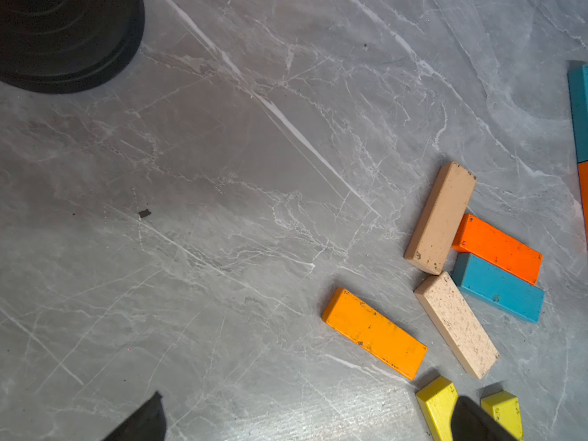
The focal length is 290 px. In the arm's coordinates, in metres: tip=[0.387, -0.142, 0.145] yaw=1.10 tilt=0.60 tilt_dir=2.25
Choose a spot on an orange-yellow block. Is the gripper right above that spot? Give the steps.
Orange-yellow block: pixel (368, 329)
Going straight down, the gripper lands at: (265, 334)
Gap right in the picture ≈ 0.076 m
Gap up in the picture ≈ 0.002 m
Picture right, in the arm's axes = (cos(yaw), sin(yaw)) = (cos(1.10), sin(1.10)) = (0.454, 0.891)
Picture up, in the arm's axes = (-sin(yaw), cos(yaw)) = (-0.891, 0.454)
Move = gap right * picture right + gap up * picture up = 0.076 * (0.454, 0.891) + 0.002 * (-0.891, 0.454) = (0.033, 0.069) m
Goal = tip + move = (0.387, -0.142) + (0.033, 0.069) = (0.420, -0.073) m
Length of the move = sqrt(0.033^2 + 0.069^2) = 0.076 m
Lined up (within 0.02 m)? 0.076 >= 0.02, so no
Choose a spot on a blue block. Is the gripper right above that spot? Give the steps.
Blue block: pixel (482, 279)
Going straight down, the gripper lands at: (265, 334)
Gap right in the picture ≈ 0.183 m
Gap up in the picture ≈ 0.036 m
Picture right, in the arm's axes = (cos(yaw), sin(yaw)) = (cos(1.10), sin(1.10)) = (0.454, 0.891)
Picture up, in the arm's axes = (-sin(yaw), cos(yaw)) = (-0.891, 0.454)
Move = gap right * picture right + gap up * picture up = 0.183 * (0.454, 0.891) + 0.036 * (-0.891, 0.454) = (0.051, 0.179) m
Goal = tip + move = (0.387, -0.142) + (0.051, 0.179) = (0.438, 0.037) m
Length of the move = sqrt(0.051^2 + 0.179^2) = 0.186 m
Lined up (within 0.02 m)? 0.186 >= 0.02, so no
